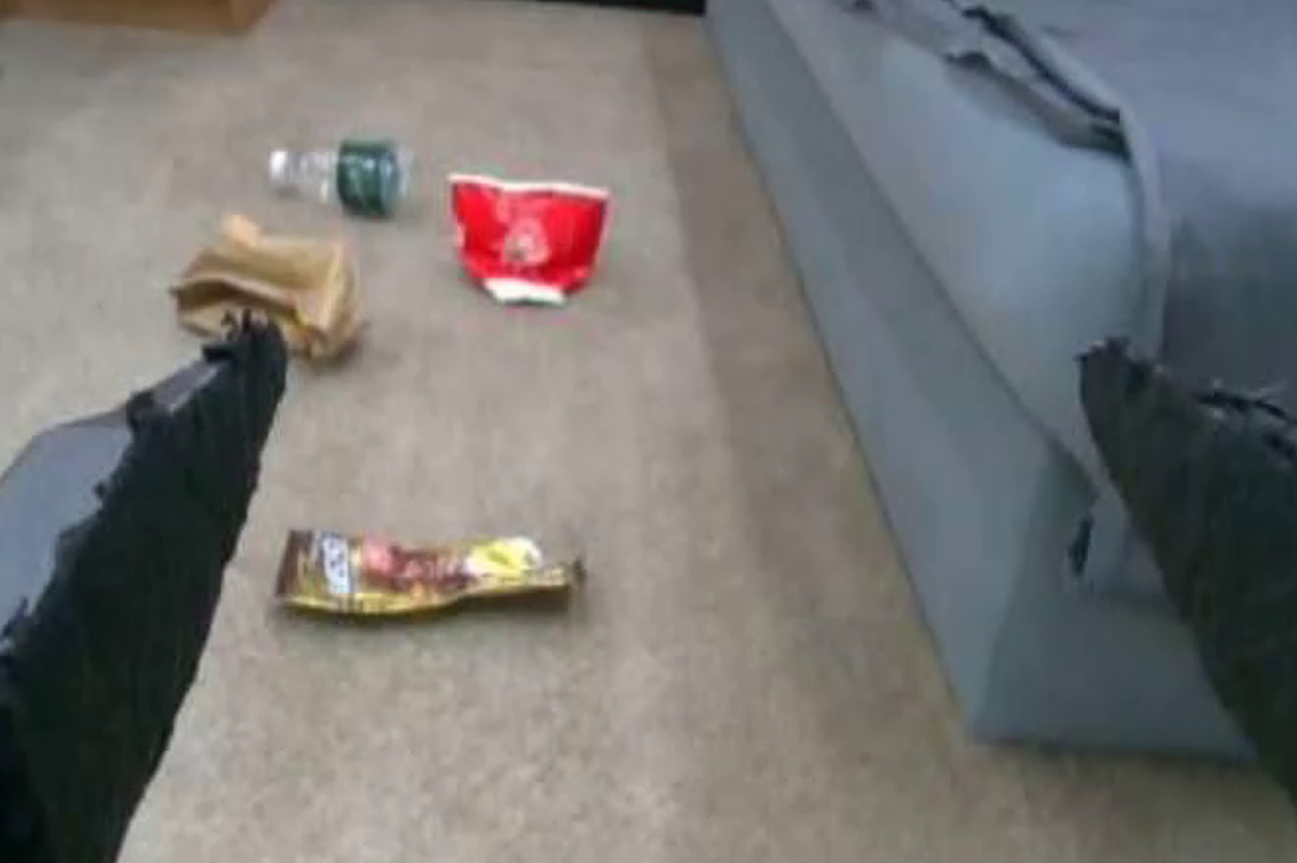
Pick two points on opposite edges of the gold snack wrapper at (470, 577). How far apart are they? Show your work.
Actual size ≈ 21.2 cm
Edge pixels: (279, 571), (582, 582)
Apparent size = sqrt((582 - 279)^2 + (582 - 571)^2) = 303 px
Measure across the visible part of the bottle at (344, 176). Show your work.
Actual size ≈ 16.8 cm
Edge pixels: (268, 172), (408, 181)
Apparent size = sqrt((408 - 268)^2 + (181 - 172)^2) = 140 px
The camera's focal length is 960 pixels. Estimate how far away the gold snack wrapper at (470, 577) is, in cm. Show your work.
Distance = focal length * actual size / apparent size = 960 * 21.2 / 303 = 67.2 cm
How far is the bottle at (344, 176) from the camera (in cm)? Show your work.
Distance = focal length * actual size / apparent size = 960 * 16.8 / 140 = 115.2 cm
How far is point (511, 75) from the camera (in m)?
1.537
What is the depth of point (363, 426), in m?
0.817
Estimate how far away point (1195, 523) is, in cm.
10.2
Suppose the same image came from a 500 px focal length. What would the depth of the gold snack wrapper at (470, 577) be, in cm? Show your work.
Distance = focal length * actual size / apparent size = 500 * 21.2 / 303 = 35.0 cm
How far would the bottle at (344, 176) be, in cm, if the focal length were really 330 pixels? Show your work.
Distance = focal length * actual size / apparent size = 330 * 16.8 / 140 = 39.6 cm
